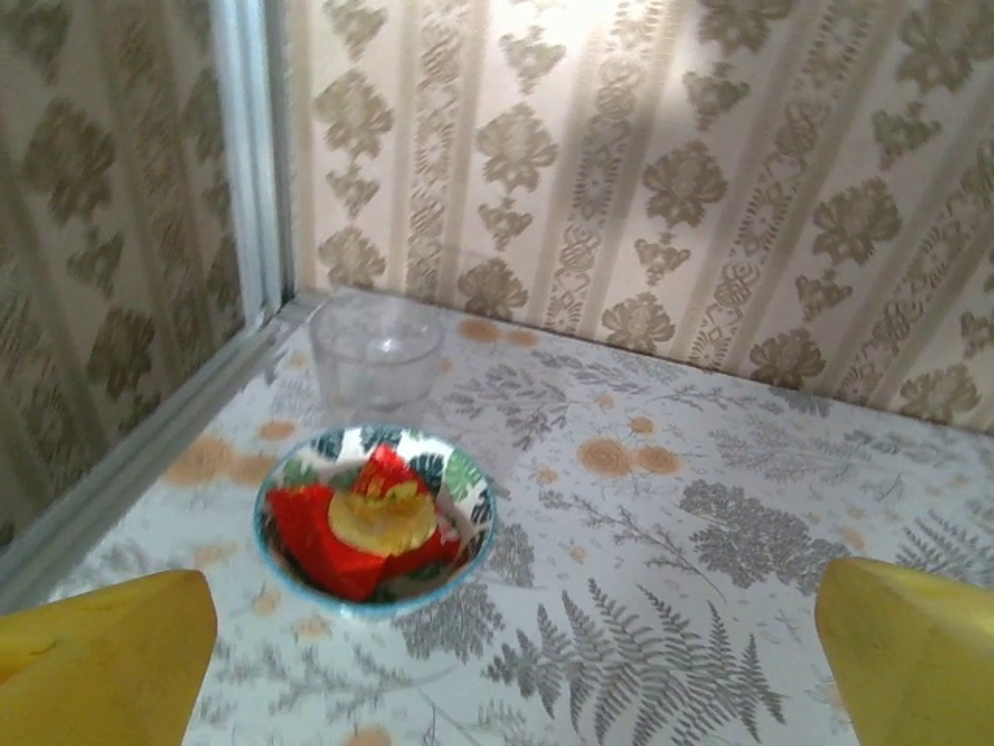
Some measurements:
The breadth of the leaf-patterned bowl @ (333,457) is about 4.7 in.
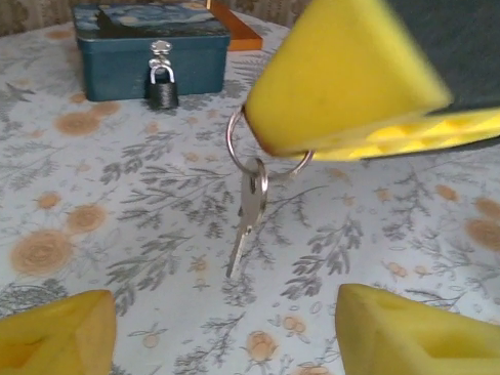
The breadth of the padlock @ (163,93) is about 1.2 in.
